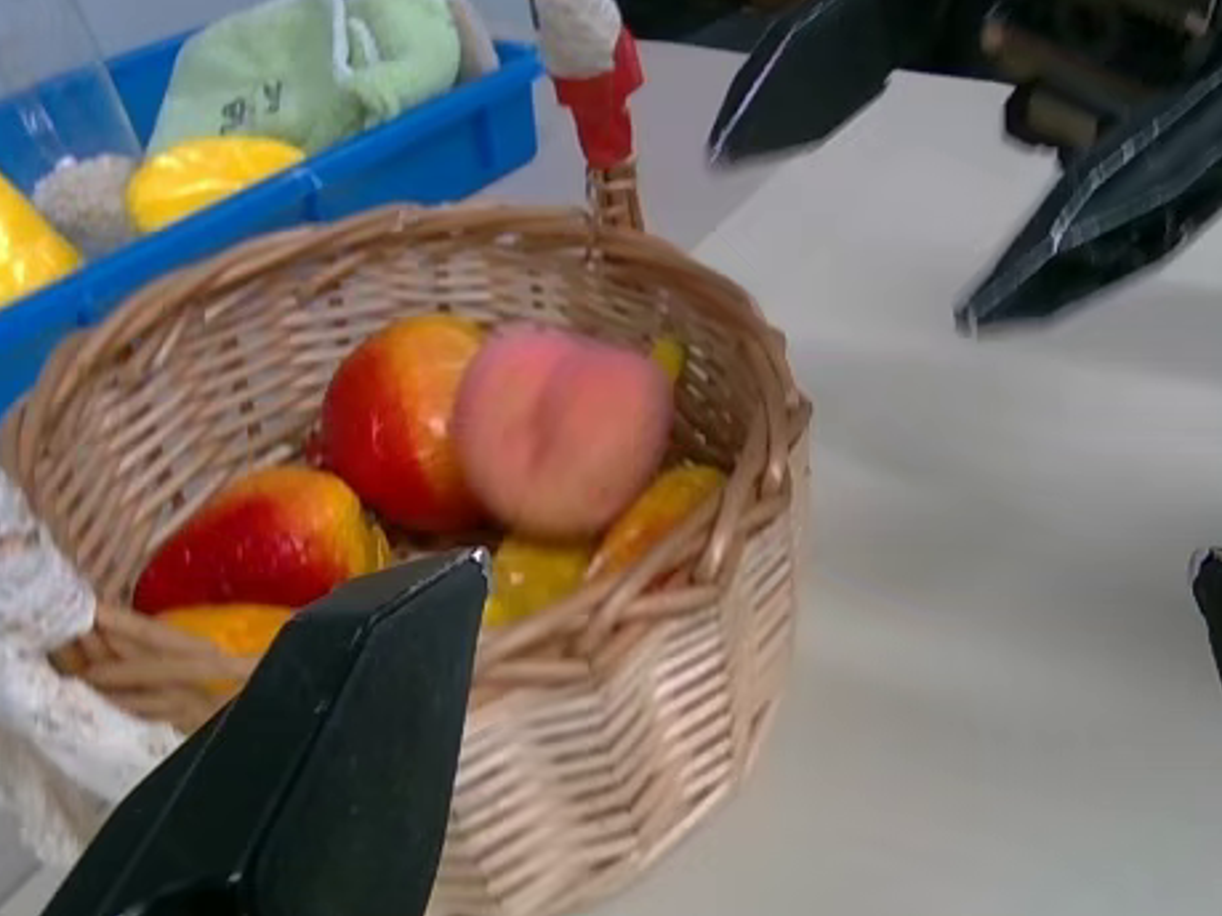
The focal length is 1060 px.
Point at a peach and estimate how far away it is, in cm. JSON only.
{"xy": [560, 422], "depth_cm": 28.2}
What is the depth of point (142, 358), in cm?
29.7
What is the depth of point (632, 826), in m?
0.260
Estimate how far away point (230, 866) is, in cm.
5.8
